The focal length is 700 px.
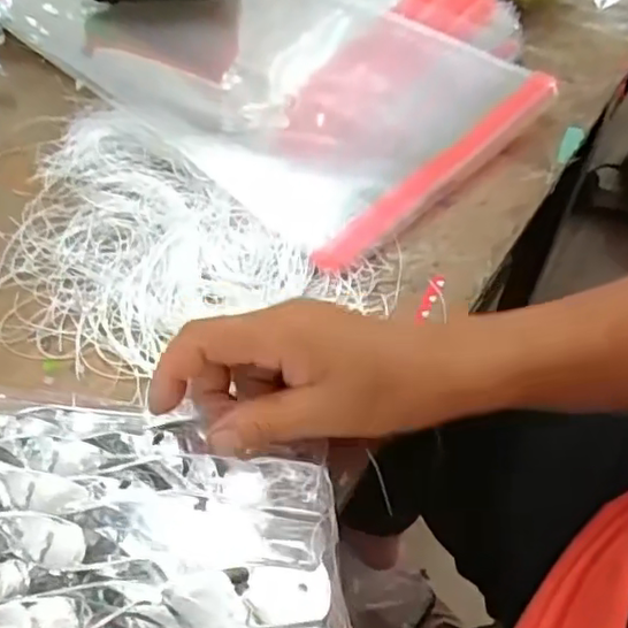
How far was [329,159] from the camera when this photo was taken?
1.739ft

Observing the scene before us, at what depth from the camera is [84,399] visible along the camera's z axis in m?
0.36

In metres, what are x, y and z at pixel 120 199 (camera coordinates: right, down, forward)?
(-0.125, -0.074, 0.451)

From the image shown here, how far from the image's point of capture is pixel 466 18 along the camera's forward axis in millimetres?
568

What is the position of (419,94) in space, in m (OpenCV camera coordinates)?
(0.077, -0.163, 0.554)

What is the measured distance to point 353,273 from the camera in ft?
1.37

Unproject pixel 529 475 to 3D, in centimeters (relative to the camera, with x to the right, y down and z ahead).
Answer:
(15.5, 11.7, 51.7)

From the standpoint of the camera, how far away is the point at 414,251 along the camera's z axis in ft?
1.42

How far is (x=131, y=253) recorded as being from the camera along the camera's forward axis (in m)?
0.42

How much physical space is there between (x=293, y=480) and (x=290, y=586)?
0.175ft

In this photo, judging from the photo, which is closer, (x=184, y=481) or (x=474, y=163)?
(x=184, y=481)

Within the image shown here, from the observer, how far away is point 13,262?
0.42 m

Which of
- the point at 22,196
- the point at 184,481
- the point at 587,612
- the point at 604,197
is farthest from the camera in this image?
the point at 604,197

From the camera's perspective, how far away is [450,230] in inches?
17.52

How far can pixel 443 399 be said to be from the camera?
11.83 inches

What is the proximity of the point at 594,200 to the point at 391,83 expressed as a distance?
3.985ft

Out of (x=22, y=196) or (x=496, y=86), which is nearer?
(x=22, y=196)

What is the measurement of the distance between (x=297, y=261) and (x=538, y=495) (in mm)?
256

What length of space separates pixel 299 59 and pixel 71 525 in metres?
0.52

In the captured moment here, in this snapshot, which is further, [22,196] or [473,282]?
[22,196]

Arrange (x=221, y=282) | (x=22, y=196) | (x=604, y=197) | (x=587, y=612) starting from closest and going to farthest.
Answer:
(x=587, y=612)
(x=221, y=282)
(x=22, y=196)
(x=604, y=197)

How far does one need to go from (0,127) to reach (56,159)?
66 millimetres

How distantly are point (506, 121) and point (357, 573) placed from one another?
1.983ft
